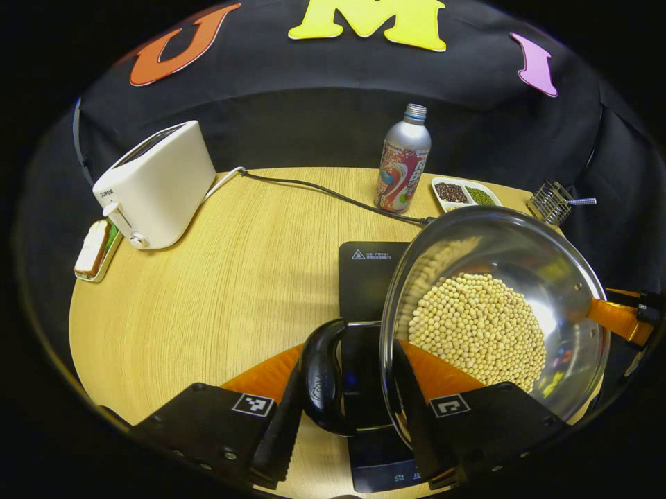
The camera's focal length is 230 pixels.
Tell me the distance from the camera to the black side handle seen at (322, 374). Use inches. Format: JSON
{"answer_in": 4}

Which has more distance from the camera: the steel pot seen at (506, 252) or the round wooden table seen at (228, 291)? Format: JSON
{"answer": "round wooden table"}

Out of the metal bottle seen at (402, 162) and the spot at (219, 155), which one is the farther away? Format: JSON
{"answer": "spot at (219, 155)"}

Calculate the distance from the metal bottle seen at (402, 162) to the black side handle seen at (322, 374). Use inches. Format: JSON
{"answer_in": 10}

How far apart are the steel pot seen at (506, 252) and the round wooden table seen at (228, 291) in real space, point to point? Use inches. Format: JSON
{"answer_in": 12}

Give me the depth of the spot at (488, 343). Use inches. Format: JSON
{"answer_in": 6}

Distance from the spot at (488, 343) to the spot at (263, 181)? Use inches. Format: JSON
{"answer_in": 16}

Depth of the spot at (243, 353) from the viewer? Use inches. Format: JSON
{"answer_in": 8}

